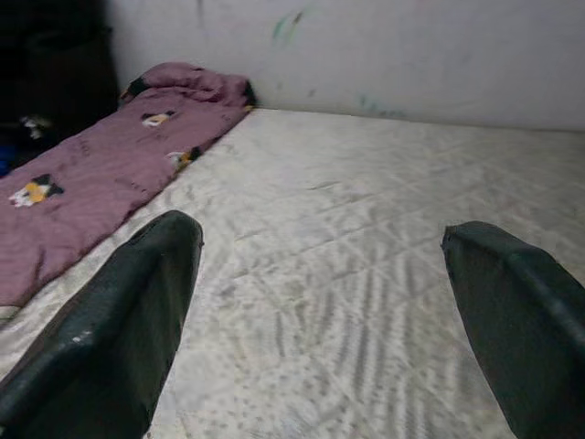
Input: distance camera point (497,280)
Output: Approx. 7.7 cm.
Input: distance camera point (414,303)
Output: Approx. 60.9 cm.
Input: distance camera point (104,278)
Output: Approx. 6.5 cm.
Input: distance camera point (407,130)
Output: Approx. 122.2 cm.
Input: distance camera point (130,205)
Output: Approx. 82.9 cm.
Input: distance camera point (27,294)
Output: Approx. 61.5 cm.
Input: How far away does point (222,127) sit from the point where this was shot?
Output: Approx. 118.1 cm.
